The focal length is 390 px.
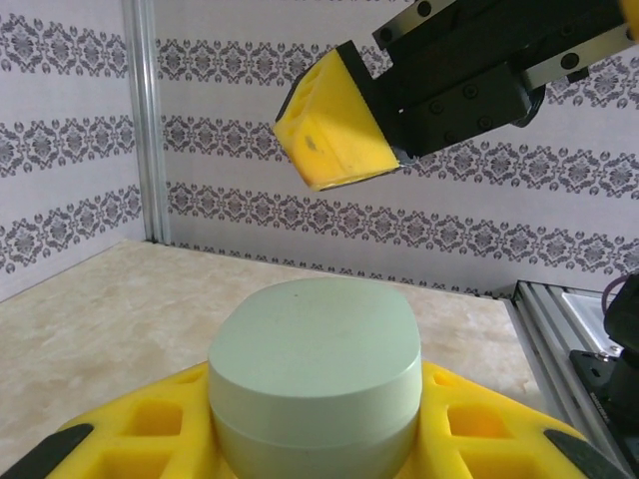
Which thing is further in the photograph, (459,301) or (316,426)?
(459,301)

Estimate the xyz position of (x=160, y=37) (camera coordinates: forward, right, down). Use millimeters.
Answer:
(714, -280, -377)

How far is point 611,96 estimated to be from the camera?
57.6 centimetres

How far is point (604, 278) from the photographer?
66.5cm

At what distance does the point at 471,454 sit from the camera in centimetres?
6.2

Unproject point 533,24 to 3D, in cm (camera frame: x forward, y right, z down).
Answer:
(14.1, 8.0, -7.9)

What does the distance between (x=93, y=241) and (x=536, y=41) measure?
73.6 centimetres

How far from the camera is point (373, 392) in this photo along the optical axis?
64mm

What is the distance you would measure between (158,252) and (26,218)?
217mm

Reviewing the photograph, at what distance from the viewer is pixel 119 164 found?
28.92 inches

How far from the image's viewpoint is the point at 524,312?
621mm

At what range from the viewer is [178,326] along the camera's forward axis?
1.693 ft

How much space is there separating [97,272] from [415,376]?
68.3 centimetres

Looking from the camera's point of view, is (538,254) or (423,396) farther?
(538,254)

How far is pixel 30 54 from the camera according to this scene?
539 millimetres

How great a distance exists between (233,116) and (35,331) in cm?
47.1

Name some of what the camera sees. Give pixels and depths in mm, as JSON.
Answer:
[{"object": "charging case", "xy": [315, 369], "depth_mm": 69}]

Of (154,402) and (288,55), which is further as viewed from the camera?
(288,55)
